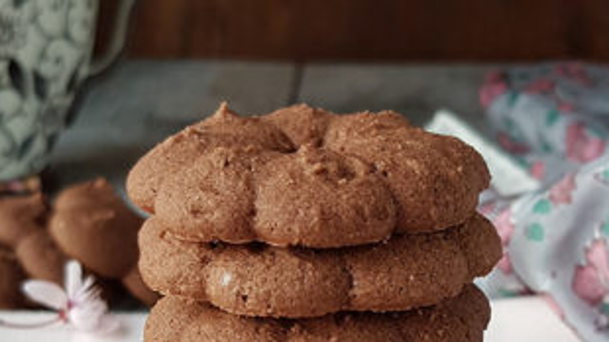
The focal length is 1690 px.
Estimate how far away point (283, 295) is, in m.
0.27
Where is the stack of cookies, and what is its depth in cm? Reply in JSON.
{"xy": [287, 337], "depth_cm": 28.2}
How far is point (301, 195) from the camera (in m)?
0.27
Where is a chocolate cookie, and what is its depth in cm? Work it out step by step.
Pixel: (321, 270)
Edge pixels: (144, 278), (498, 258)
Size in pixels = √((498 - 144)² + (278 - 258)²) = 355 px
Real size ≈ 5.8 cm
Depth = focal length · real size / size in pixels = 1690 · 5.8 / 355 = 27.6 cm
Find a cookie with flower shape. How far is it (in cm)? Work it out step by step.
Pixel: (305, 179)
Edge pixels: (128, 179), (486, 179)
Size in pixels = 486 - 128 = 358 px
Real size ≈ 5.9 cm
Depth = focal length · real size / size in pixels = 1690 · 5.9 / 358 = 27.9 cm
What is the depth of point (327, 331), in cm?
28.2
